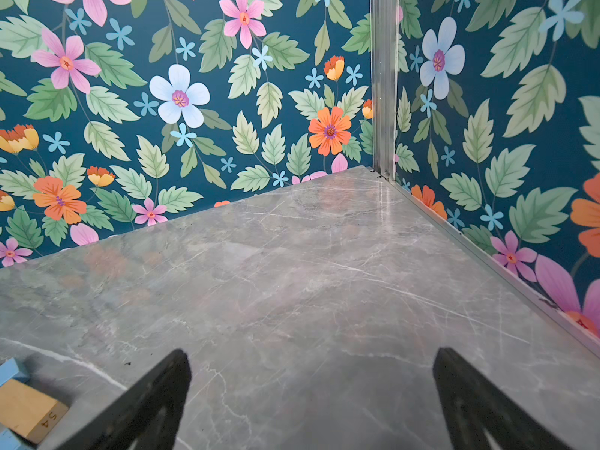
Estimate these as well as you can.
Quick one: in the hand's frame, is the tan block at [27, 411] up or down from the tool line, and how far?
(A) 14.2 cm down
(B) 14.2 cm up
A
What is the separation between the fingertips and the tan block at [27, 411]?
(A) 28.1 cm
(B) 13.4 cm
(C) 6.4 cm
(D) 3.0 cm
A
